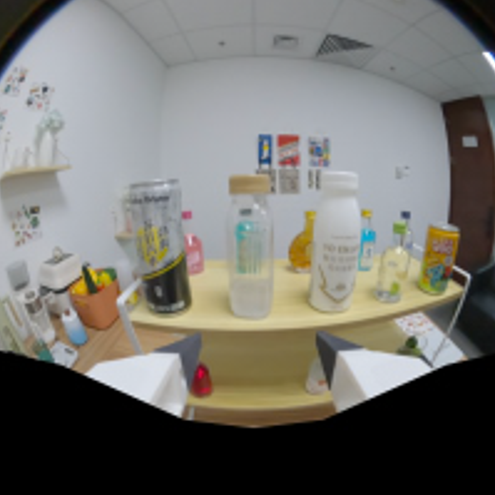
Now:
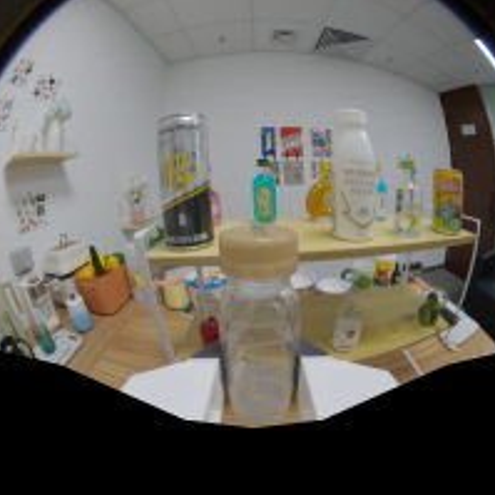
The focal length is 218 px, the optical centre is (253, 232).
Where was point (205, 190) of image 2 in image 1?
[178, 263]
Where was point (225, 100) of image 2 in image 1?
[222, 106]
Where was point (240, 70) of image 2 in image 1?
[239, 75]
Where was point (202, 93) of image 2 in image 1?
[200, 97]
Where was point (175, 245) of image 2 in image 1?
[154, 310]
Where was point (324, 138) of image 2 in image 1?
[322, 147]
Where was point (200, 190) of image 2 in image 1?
[173, 264]
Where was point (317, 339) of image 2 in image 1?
[292, 380]
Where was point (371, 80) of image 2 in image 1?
[373, 88]
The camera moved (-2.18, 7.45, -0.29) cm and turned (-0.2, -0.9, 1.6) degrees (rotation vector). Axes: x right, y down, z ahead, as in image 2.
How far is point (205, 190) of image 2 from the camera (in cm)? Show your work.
Match in image 1: (178, 263)
Lens distortion: small
Without the rotation = (178, 263) rotated by (0.2, 0.9, -1.6) degrees = (183, 264)
Shift in y = 264 − 190 = 74 px
Pixels from centre = 264 − 232 = 32 px
Depth = (focal length × move down − pixels from centre × move ahead) / shift = (218 × 7.45 − 32 × (-0.29)) / 74 = (1624.1 − (-9.28)) / 74 = 1633.38 / 74 = 22.1 cm
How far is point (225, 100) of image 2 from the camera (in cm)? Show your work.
Match in image 1: (222, 106)
Lens distortion: too large to triangulate
Depth ≈ 182.3 cm
